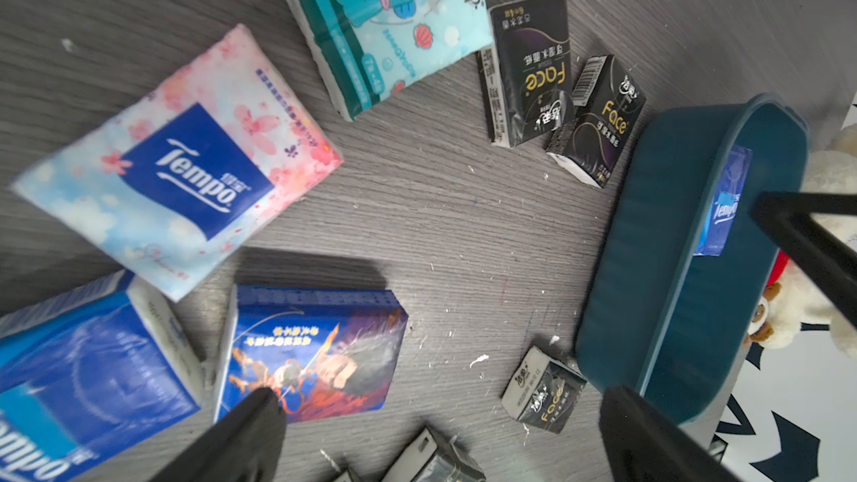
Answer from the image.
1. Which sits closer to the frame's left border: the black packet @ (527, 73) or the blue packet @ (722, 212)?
The black packet
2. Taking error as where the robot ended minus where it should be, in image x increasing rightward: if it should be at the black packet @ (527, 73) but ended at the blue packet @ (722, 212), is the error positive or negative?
Positive
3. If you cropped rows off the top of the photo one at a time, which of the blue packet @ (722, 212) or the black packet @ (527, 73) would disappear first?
The black packet
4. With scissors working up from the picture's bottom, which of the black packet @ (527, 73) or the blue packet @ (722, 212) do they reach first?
The blue packet
